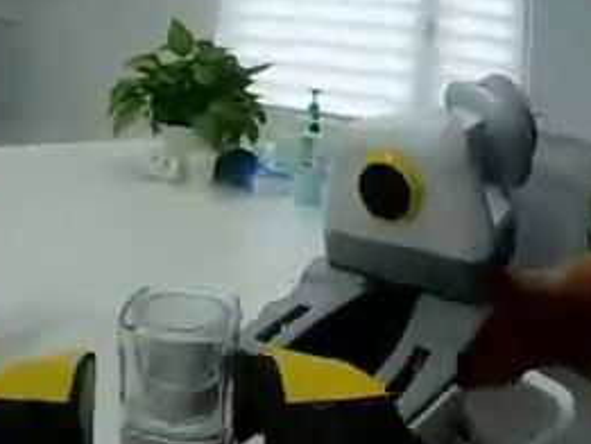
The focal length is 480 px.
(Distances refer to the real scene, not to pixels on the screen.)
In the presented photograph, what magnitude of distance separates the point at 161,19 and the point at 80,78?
0.67 metres

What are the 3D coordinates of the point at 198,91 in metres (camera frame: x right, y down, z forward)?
(-0.219, -0.296, 1.048)

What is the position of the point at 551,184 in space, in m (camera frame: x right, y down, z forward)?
(0.742, -0.066, 1.234)

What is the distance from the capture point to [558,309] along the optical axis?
234 mm

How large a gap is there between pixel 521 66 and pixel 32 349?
8.225 feet

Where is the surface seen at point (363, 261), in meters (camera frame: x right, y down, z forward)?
(0.029, 0.017, 0.202)

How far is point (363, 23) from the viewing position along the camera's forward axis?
2343 millimetres

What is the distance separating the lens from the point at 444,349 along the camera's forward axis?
0.17m

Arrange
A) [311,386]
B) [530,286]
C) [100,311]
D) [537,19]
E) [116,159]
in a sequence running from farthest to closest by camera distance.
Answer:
[537,19] → [116,159] → [100,311] → [530,286] → [311,386]

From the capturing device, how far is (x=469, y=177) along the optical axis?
0.17 meters

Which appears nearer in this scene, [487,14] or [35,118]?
[487,14]

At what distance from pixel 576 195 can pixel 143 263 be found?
1.20m

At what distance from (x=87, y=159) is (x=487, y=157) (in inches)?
46.34

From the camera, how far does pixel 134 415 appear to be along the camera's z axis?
113mm

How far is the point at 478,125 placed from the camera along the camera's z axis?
0.17 metres

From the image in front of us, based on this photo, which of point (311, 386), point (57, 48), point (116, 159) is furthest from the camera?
point (57, 48)

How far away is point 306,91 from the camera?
2.46 m

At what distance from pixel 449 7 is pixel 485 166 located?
243.6 cm

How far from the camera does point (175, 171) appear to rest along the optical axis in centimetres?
106.0

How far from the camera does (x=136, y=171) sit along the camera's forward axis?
1126 mm

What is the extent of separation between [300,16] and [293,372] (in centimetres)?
254.7

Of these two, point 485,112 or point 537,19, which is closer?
point 485,112

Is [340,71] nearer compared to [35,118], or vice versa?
[340,71]
